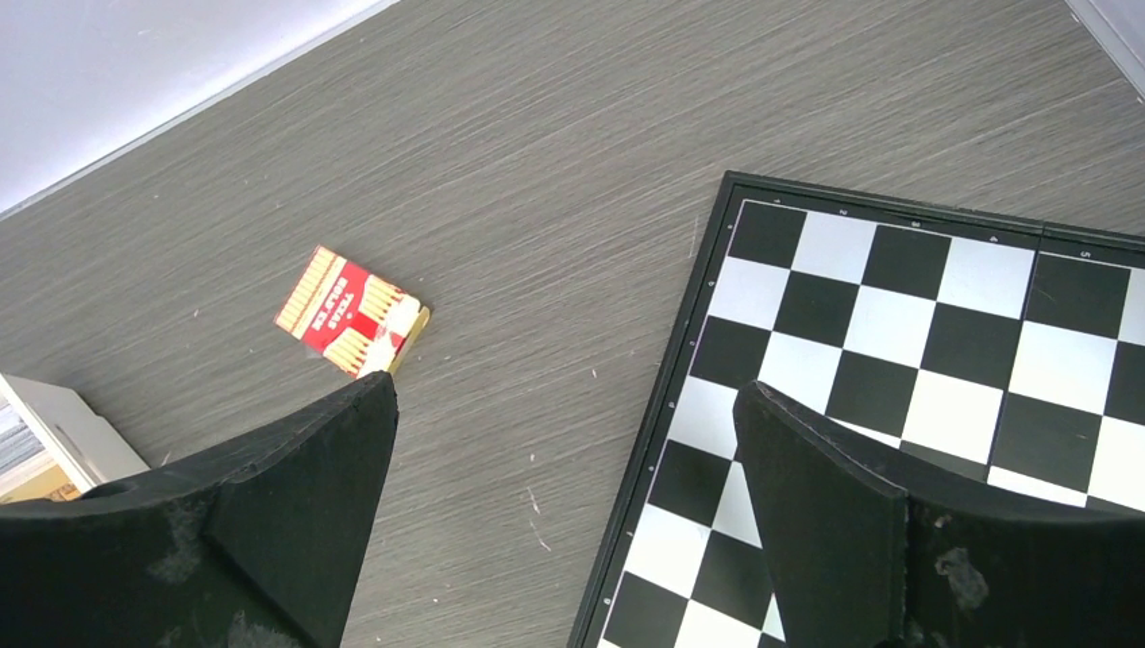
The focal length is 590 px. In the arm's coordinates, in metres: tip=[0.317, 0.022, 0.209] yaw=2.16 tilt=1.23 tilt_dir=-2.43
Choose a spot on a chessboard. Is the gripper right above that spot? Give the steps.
Chessboard: at (940, 323)
Where the gripper would land: (684, 460)
Gap right in the image ≈ 0.129 m
Gap up in the image ≈ 0.060 m
Image right, in the arm's axes = (cos(yaw), sin(yaw)) = (cos(2.16), sin(2.16)) = (-0.556, 0.831)
Image up, in the arm's axes = (-sin(yaw), cos(yaw)) = (-0.831, -0.556)
Move = gap right × image right + gap up × image up = 0.129 × (-0.556, 0.831) + 0.060 × (-0.831, -0.556) = (-0.122, 0.074) m
Goal = tip + move = (0.317, 0.022) + (-0.122, 0.074) = (0.195, 0.096) m
Distance to move = √((-0.122)² + 0.074²) = 0.143 m
Lined up (within 0.02 m)? 0.143 ≥ 0.02, so no
